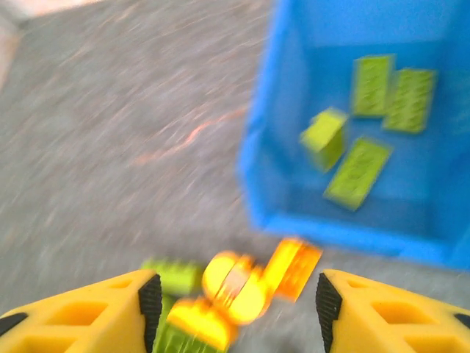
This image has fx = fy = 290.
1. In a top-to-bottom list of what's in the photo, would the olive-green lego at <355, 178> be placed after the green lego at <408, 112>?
Yes.
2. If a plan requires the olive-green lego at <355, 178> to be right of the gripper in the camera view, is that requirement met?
Yes.
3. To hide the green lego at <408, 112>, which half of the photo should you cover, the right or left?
Right.
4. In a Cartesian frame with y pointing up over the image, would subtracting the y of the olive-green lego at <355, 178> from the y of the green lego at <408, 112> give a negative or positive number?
Positive.
